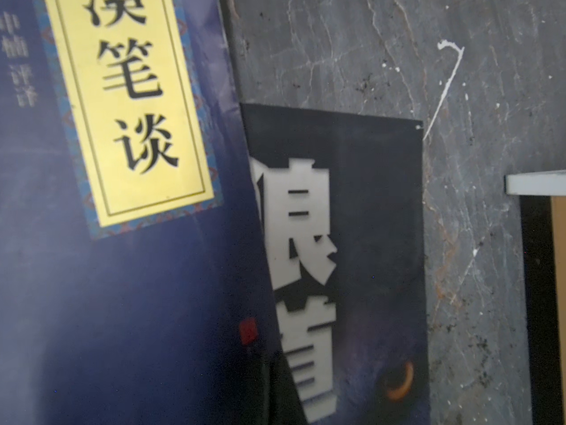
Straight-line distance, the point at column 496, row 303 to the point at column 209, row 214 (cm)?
20.1

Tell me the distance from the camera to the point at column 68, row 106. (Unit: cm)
7.2

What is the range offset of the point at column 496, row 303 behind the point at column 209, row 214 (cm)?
11.2

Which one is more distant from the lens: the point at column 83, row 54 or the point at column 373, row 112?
point at column 373, row 112

